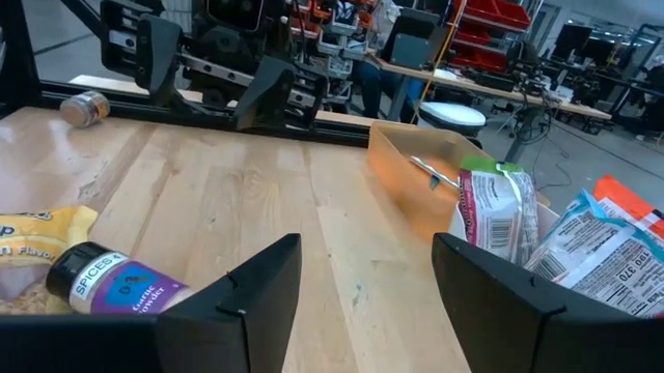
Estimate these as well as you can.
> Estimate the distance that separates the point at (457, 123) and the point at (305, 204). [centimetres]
180.1 cm
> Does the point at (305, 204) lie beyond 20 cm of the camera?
Yes.
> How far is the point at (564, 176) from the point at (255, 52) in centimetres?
Around 375.6 cm.
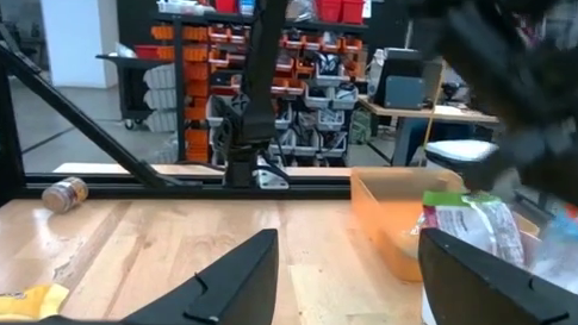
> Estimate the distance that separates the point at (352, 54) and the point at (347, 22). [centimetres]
17.8 cm
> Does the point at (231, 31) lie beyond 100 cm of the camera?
Yes.
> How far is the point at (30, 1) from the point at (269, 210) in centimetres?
Around 595.6 cm.
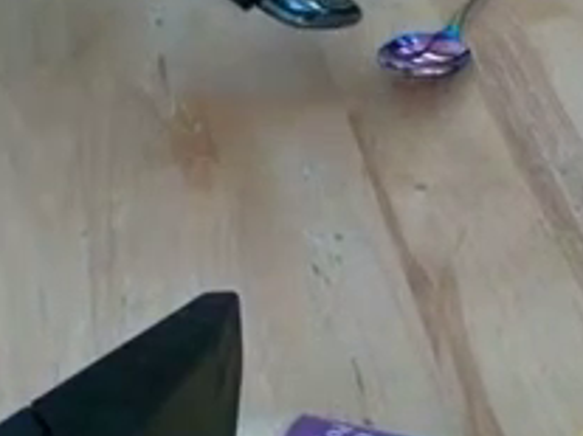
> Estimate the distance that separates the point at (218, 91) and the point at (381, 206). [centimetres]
8.2 cm
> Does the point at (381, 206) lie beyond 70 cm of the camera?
No.
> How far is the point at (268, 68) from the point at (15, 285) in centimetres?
Around 11.8 cm.
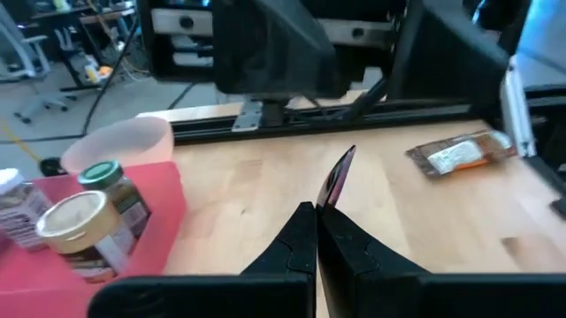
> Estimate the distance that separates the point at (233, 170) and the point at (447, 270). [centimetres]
32.6 cm
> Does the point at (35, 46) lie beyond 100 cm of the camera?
Yes.
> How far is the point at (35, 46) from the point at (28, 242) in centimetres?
Around 393.7 cm.
